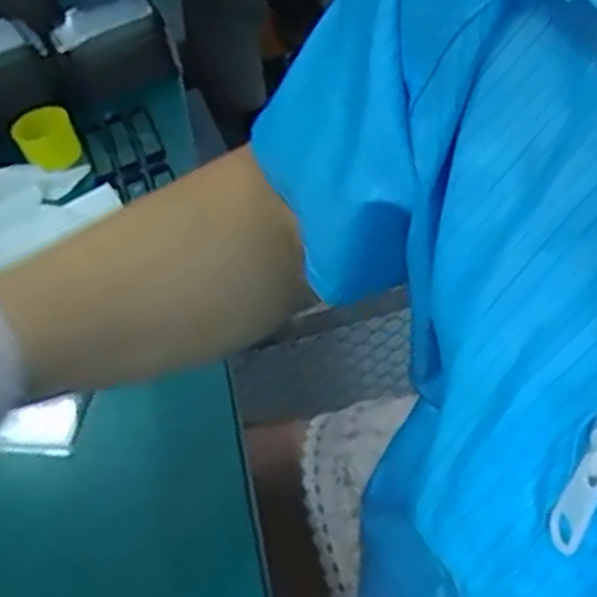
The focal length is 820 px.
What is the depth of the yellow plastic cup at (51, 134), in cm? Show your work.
Edges: (33, 109), (59, 170)
Real size ~ 4.9 cm
Size in the image = sqrt((59 - 33)**2 + (170 - 109)**2) = 66 px
Distance = focal length * real size / size in the image = 820 * 4.9 / 66 = 60.9 cm
